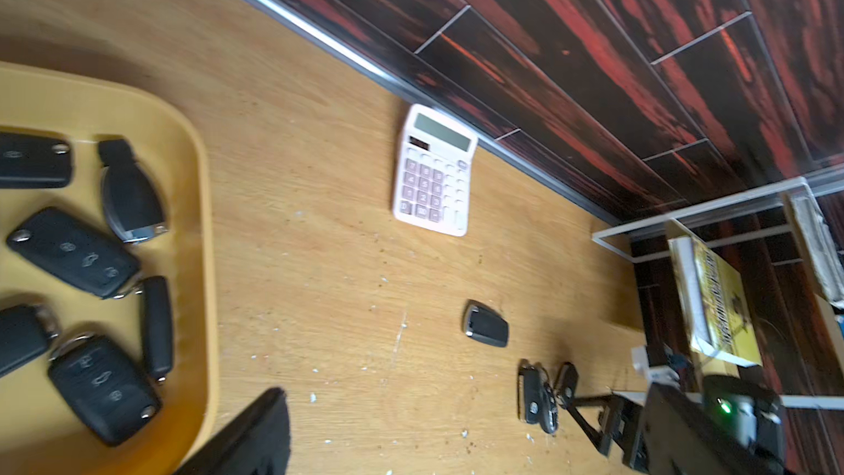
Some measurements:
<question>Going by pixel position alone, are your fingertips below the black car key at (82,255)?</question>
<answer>yes</answer>
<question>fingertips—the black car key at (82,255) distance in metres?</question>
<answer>0.303</answer>
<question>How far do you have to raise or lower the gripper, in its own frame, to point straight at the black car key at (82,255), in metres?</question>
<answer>0.060 down</answer>
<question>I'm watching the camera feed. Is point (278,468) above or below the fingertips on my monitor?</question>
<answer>below</answer>
